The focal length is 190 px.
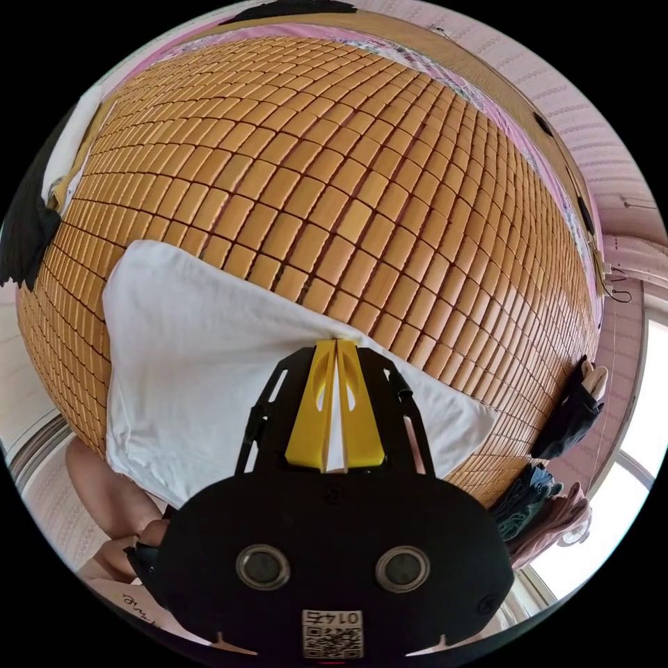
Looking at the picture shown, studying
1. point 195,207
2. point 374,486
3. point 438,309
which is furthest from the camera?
point 438,309

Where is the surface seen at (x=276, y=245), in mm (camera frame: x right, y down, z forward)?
(-52, -84, 156)

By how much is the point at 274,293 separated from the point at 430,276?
158 mm

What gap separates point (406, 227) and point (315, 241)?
0.094 m

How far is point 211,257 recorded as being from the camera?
0.480 feet

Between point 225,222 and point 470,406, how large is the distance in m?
0.348

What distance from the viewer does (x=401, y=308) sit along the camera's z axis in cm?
19.0

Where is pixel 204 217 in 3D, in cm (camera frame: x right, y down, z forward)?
(-12.3, -11.6, 13.5)

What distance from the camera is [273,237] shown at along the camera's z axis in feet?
0.504

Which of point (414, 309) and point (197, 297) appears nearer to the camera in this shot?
point (197, 297)

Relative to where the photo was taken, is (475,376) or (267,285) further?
(475,376)

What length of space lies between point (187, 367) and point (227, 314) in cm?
6.7

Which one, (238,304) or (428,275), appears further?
(428,275)

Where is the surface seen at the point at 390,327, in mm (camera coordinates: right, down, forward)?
(55, -15, 192)

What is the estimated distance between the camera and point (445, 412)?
0.691 feet

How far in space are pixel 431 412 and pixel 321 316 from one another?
169 millimetres

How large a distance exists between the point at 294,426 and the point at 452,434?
0.239m

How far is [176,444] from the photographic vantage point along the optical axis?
0.536 feet

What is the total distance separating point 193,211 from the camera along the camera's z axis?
0.429 feet

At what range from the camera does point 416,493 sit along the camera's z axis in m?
0.042

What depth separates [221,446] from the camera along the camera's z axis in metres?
0.173

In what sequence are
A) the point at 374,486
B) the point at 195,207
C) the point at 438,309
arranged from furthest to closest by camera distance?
1. the point at 438,309
2. the point at 195,207
3. the point at 374,486

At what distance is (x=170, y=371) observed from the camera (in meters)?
0.149
